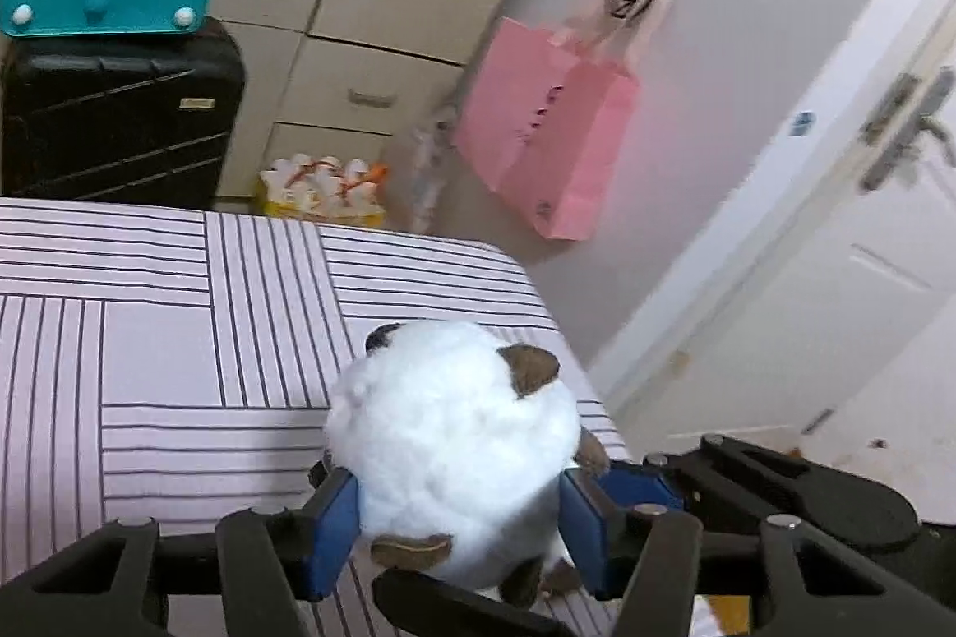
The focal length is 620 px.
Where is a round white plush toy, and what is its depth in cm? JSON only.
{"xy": [456, 427], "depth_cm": 15.1}
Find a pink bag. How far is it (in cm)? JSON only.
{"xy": [552, 101], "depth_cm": 87.3}
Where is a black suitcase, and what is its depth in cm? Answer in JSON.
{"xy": [109, 119], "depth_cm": 69.2}
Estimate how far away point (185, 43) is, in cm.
72.7
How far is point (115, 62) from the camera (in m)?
0.647
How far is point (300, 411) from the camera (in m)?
0.275
